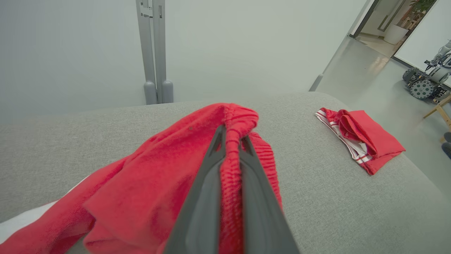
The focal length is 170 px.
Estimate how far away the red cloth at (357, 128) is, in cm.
40.7
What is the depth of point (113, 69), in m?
0.581
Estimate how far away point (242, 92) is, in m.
0.920
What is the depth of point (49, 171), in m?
0.241
